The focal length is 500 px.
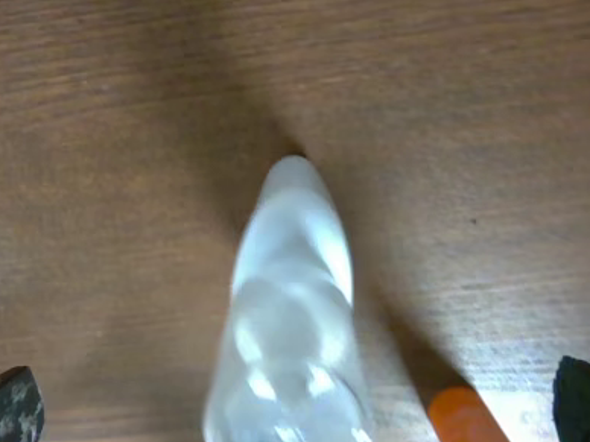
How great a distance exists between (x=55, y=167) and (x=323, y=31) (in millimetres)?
131

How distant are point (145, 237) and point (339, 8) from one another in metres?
0.130

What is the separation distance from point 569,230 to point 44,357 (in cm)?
25.4

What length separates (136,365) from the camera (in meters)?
0.238

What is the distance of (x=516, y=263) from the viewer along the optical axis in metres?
0.231

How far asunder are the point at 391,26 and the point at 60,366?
0.721ft

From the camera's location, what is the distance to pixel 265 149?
0.215 meters

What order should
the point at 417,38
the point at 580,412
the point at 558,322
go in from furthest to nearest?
the point at 558,322, the point at 417,38, the point at 580,412

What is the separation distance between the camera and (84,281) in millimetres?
227

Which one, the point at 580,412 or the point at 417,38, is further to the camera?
the point at 417,38

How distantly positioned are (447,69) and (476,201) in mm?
59

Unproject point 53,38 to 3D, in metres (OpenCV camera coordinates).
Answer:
(-0.101, -0.077, 0.202)

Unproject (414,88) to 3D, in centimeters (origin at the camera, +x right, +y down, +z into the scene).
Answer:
(5.1, -5.6, 21.1)

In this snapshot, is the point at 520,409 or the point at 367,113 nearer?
the point at 367,113

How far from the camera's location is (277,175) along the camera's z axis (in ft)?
0.656

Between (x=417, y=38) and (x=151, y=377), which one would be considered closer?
(x=417, y=38)

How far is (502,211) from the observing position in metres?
0.225

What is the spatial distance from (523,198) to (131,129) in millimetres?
176

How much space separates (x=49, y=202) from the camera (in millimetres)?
217

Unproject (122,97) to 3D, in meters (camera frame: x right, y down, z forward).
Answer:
(-0.074, -0.053, 0.208)

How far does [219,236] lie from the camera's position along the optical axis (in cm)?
22.3

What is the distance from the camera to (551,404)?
91mm

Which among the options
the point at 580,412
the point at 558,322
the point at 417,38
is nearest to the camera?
the point at 580,412
